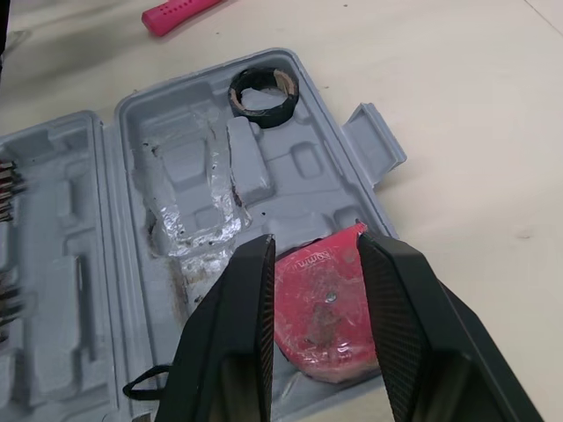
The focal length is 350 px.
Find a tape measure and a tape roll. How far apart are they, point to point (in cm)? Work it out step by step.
Tape measure: at (322, 303), depth ~ 14.6 cm
Tape roll: at (264, 92), depth ~ 22.7 cm
Difference across the image ~ 12.1 cm
Depth difference = 22.7 - 14.6 = 8.1 cm
Distance = sqrt(difference across the image**2 + depth difference**2) = sqrt(12.1**2 + 8.1**2) = 14.6 cm
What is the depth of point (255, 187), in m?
0.184
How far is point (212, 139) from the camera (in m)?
0.216
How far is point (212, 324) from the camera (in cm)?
6.3
